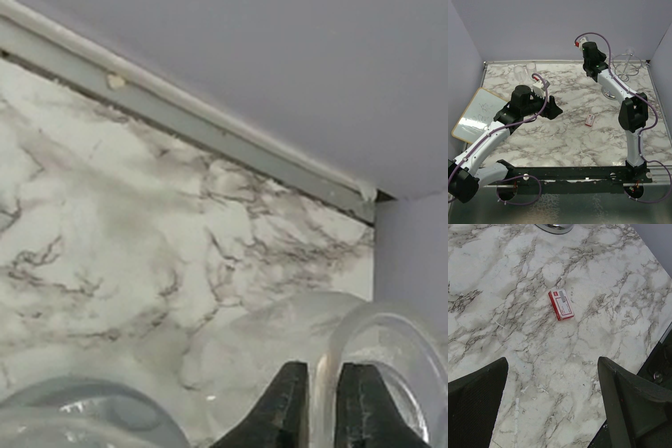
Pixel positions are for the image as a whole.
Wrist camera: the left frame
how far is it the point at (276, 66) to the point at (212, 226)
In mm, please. 109 mm
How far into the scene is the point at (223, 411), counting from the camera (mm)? 439 mm
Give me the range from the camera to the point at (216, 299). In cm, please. 45.4 cm
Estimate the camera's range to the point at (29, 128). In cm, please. 38.7 cm
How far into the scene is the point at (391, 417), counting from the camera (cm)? 10.3 cm
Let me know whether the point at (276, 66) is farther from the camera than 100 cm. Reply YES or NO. NO
